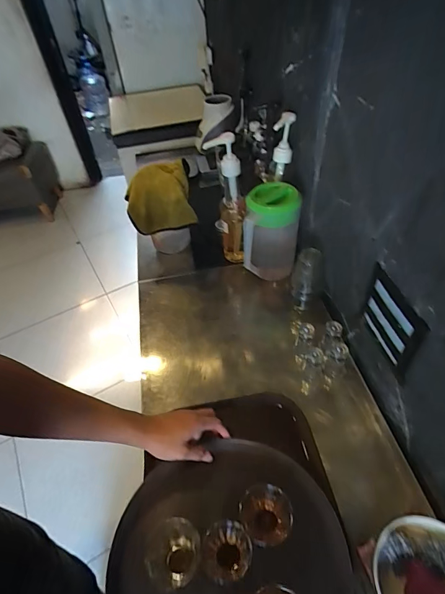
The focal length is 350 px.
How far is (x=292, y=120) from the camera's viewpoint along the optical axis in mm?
814

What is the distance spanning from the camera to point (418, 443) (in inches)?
22.85

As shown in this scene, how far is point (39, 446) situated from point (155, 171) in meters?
1.129

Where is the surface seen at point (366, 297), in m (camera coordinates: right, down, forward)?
(0.266, 0.002, 0.655)

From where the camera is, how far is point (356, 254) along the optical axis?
690 millimetres

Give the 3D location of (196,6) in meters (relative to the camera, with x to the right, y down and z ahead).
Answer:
(-0.147, -1.620, 1.976)

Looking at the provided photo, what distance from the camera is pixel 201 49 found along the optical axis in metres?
1.873

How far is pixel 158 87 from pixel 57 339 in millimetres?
1673

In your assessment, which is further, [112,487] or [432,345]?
[112,487]

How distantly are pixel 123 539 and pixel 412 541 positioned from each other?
42.5 cm

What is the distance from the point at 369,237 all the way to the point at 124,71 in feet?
7.768

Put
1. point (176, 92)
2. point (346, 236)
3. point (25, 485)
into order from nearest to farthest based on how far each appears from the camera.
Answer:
point (346, 236) → point (25, 485) → point (176, 92)

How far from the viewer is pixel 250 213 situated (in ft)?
2.704

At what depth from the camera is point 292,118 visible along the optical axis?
808mm

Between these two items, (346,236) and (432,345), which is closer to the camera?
(432,345)

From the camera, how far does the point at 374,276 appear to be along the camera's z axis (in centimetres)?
61.6

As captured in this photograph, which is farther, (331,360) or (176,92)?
(176,92)

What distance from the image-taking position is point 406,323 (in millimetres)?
556

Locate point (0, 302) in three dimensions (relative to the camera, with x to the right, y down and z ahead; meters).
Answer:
(-1.350, 0.036, 2.158)

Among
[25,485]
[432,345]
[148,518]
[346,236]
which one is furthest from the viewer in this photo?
[25,485]

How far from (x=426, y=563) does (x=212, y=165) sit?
1305mm

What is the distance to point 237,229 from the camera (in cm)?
96.4

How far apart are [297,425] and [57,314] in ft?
5.788
